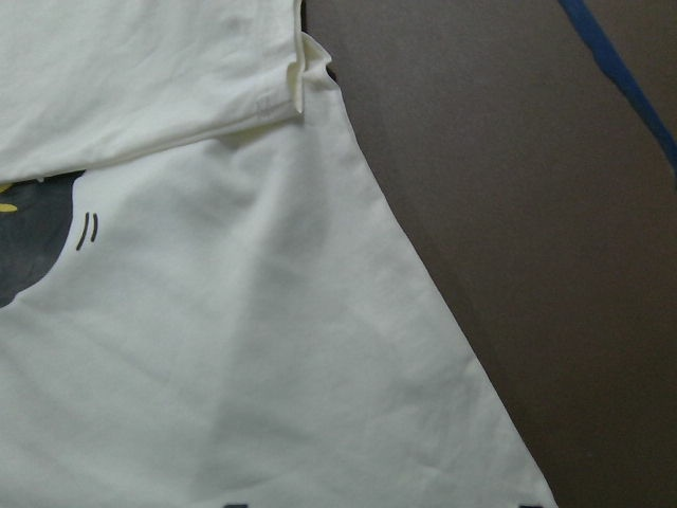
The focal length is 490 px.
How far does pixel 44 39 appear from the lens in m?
0.296

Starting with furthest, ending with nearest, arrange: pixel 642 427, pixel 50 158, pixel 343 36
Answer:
pixel 50 158 → pixel 343 36 → pixel 642 427

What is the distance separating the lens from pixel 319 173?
0.238m

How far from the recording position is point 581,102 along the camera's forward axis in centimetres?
22.2

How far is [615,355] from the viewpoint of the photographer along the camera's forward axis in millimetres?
201

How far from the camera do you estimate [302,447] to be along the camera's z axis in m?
0.221

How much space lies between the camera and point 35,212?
27.8cm

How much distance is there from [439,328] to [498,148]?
0.088m

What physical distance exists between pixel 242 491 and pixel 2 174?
8.93 inches

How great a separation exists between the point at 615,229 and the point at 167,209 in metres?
0.211

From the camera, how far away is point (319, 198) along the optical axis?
23.6 cm

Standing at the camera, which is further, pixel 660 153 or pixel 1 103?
pixel 1 103

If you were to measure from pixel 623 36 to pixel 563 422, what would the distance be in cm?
17.4

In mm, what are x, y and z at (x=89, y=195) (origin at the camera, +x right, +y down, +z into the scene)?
(-138, -31, 269)

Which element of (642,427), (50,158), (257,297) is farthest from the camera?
(50,158)

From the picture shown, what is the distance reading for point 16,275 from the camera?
0.271 metres

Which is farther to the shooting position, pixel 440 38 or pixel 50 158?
pixel 50 158

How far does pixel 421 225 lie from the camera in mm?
228

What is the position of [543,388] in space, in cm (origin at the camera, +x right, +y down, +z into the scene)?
(8.5, 5.7, 20.4)

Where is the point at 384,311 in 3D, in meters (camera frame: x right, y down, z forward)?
(0.020, 0.027, 0.220)

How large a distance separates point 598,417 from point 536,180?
103 mm

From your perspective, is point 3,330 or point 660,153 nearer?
point 660,153

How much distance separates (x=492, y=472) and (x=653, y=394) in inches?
2.81
